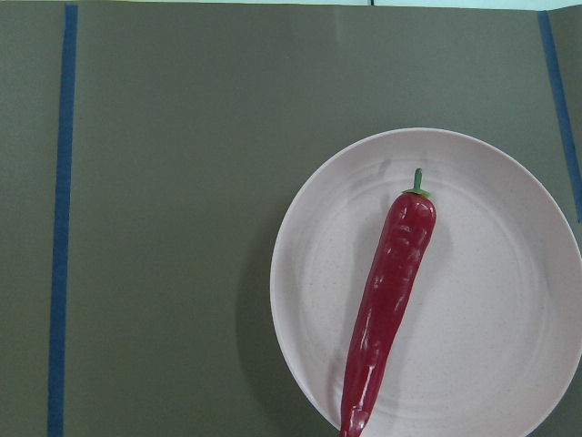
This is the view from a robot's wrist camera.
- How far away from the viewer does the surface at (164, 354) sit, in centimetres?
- 29.0 centimetres.
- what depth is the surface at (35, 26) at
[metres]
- 0.324 metres.
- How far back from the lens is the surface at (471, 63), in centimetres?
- 36.2 centimetres.
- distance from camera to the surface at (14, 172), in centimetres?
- 30.1 centimetres.
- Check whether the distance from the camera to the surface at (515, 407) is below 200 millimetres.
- No.
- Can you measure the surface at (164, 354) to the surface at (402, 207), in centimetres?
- 19.4 centimetres.
